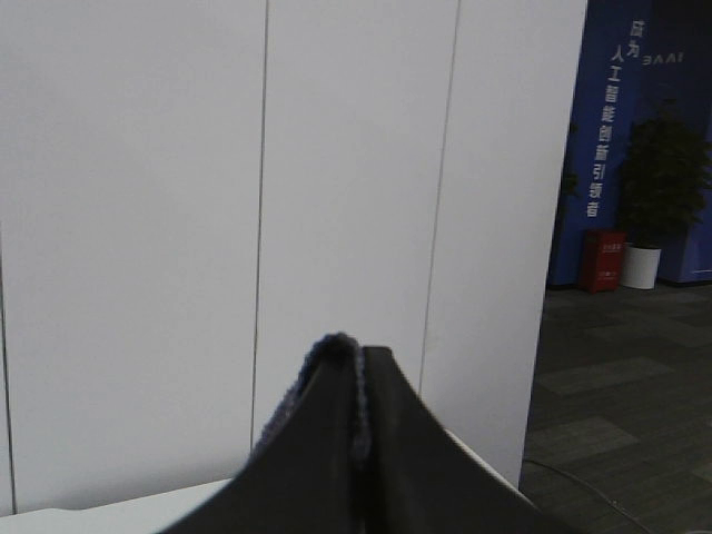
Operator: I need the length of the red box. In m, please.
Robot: 0.56 m
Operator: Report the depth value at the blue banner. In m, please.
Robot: 4.90 m
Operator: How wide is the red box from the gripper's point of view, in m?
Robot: 0.36 m
